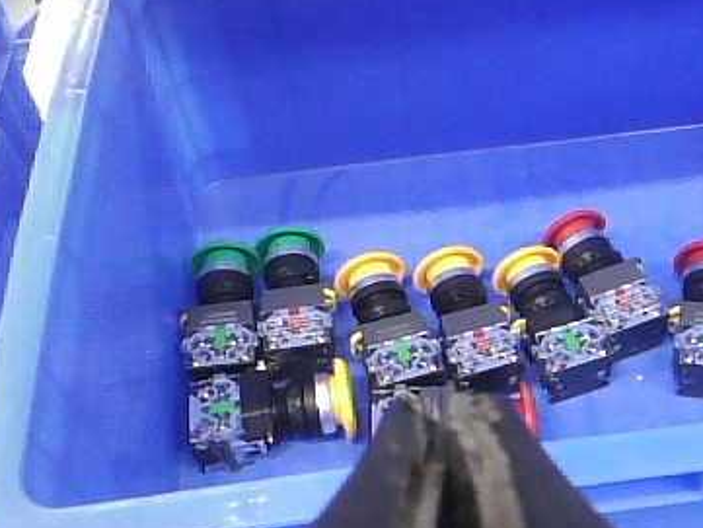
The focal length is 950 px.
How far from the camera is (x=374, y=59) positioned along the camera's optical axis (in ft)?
1.740

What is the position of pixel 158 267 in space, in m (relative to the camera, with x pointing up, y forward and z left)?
(-0.002, 0.473, 0.092)

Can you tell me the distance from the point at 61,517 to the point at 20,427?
36 mm

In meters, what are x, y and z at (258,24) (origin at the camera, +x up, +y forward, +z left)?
(0.127, 0.510, 0.049)

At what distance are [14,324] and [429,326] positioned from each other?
225 millimetres

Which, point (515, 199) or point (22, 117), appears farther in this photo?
point (515, 199)

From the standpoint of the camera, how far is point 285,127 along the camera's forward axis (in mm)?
563

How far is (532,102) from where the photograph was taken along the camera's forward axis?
0.558 m

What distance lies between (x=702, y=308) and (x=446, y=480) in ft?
1.250

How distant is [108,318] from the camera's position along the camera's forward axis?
0.388 metres

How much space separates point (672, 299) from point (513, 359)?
10.5cm

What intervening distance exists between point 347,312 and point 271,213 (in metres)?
0.096

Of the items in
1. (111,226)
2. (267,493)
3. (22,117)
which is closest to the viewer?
(267,493)

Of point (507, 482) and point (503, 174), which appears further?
point (503, 174)

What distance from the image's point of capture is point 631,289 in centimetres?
46.8

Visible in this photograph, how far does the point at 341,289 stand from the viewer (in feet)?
1.634

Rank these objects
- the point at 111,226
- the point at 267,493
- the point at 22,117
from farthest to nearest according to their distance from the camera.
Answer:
the point at 22,117, the point at 111,226, the point at 267,493

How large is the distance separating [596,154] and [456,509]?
0.494 m

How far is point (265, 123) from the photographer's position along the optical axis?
561mm

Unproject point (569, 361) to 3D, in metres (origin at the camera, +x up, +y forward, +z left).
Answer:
(-0.046, 0.448, -0.104)

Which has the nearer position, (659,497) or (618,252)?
(659,497)

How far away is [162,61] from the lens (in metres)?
0.516

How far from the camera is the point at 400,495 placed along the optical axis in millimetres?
91
